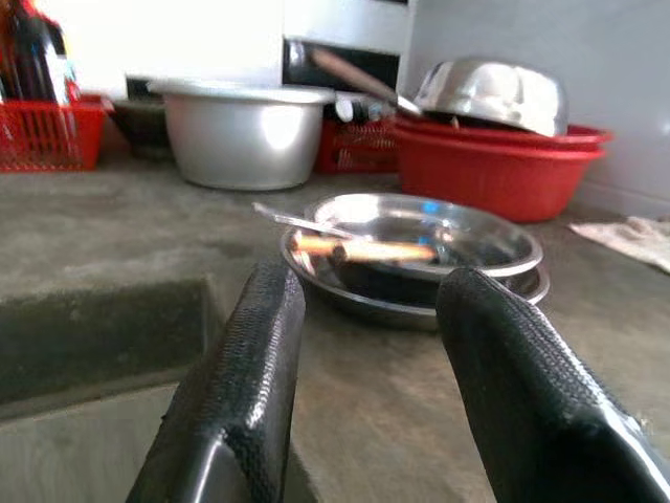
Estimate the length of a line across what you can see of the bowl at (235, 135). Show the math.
Actual span ~ 19.2 cm
Edge pixels: (168, 131), (318, 141)
Span in pixels = sqrt((318 - 168)**2 + (141 - 131)**2) = 150 px
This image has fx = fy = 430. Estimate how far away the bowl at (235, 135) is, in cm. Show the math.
Depth = focal length * actual span / span in pixels = 430 * 19.2 / 150 = 55.0 cm
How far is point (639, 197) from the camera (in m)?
0.582
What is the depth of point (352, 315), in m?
0.275
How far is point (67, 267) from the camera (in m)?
0.306
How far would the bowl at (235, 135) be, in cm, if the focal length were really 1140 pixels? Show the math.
Depth = focal length * actual span / span in pixels = 1140 * 19.2 / 150 = 145.9 cm
